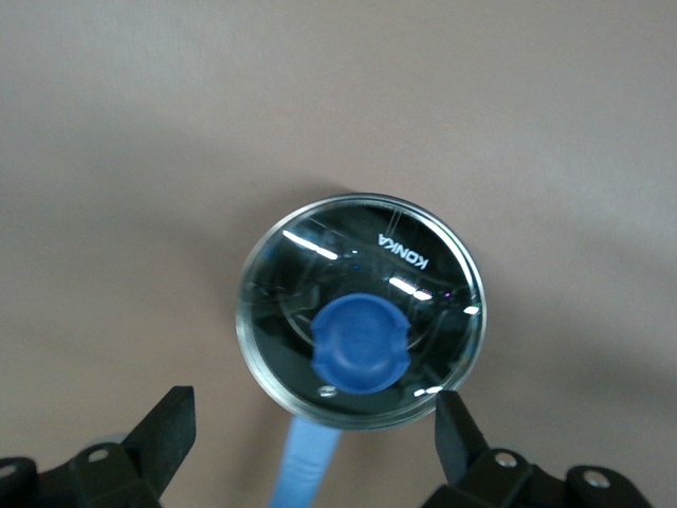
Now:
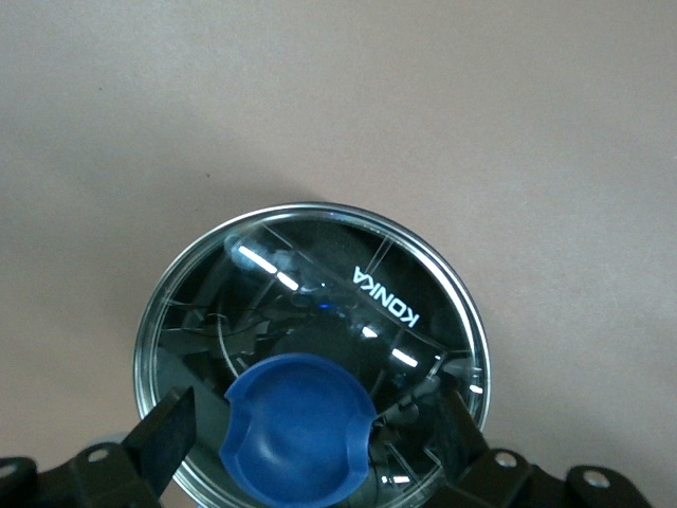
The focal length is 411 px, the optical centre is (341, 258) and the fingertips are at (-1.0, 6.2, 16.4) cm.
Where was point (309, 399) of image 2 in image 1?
[365, 322]
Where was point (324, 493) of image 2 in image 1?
[382, 380]
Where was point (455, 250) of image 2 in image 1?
[450, 210]
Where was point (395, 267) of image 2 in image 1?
[406, 229]
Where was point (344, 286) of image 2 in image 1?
[370, 250]
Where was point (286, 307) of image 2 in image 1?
[332, 272]
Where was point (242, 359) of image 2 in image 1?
[302, 314]
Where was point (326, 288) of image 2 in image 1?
[358, 253]
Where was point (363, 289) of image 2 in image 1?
[386, 248]
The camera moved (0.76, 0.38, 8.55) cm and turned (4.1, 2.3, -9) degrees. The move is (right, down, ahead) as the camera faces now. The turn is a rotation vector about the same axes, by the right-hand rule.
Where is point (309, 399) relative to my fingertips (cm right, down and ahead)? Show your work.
Match in image 1: (365, 322)
Lens distortion: small
Corrected for the turn = (365, 322) rotated by (-4.1, -2.3, 9) degrees = (336, 354)
Shift in y = 354 − 399 = -45 px
Pixels from centre = 354 − 258 = 96 px
Depth = (focal length × move down − pixels from centre × move ahead) / shift = (411 × 0.38 − 96 × 8.55) / (-45) = (156.18 − 820.8) / (-45) = -664.62 / (-45) = 14.8 cm
Right of the camera = (x − centre x) × depth / focal length = (309 − 341) × 14.8 / 411 = -1.2 cm
Down from the camera = (y − centre y) × depth / focal length = (399 − 258) × 14.8 / 411 = 5.1 cm
Offset = (right, down, depth) − fingertips = (-1.2, 5.1, 14.8) − (-1.0, 6.2, 16.4) = (-0.2, -1.1, -1.6) cm
Is that point where the fingertips would close? maybe
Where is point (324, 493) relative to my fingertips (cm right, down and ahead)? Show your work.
Match in image 1: (382, 380)
Lens distortion: small
Corrected for the turn = (382, 380) rotated by (-4.1, -2.3, 9) degrees = (344, 416)
Shift in y = 416 − 493 = -77 px
Pixels from centre = 416 − 258 = 158 px
Depth = (focal length × move down − pixels from centre × move ahead) / shift = (411 × 0.38 − 158 × 8.55) / (-77) = (156.18 − 1350.9) / (-77) = -1194.72 / (-77) = 15.5 cm
Right of the camera = (x − centre x) × depth / focal length = (324 − 341) × 15.5 / 411 = -0.6 cm
Down from the camera = (y − centre y) × depth / focal length = (493 − 258) × 15.5 / 411 = 8.9 cm
Offset = (right, down, depth) − fingertips = (-0.6, 8.9, 15.5) − (-1.0, 6.2, 16.4) = (0.4, 2.7, -0.9) cm
Is that point where the fingertips would close? no
